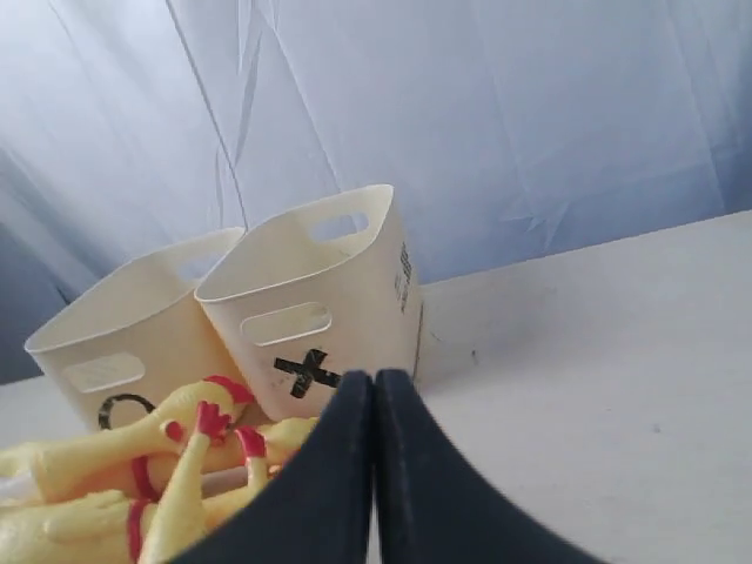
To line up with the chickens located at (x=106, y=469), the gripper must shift left.
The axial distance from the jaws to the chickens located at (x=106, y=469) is 0.26 m.
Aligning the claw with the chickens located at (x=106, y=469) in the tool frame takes 0.20 m left and 0.23 m down.
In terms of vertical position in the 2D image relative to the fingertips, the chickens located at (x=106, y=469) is further down.
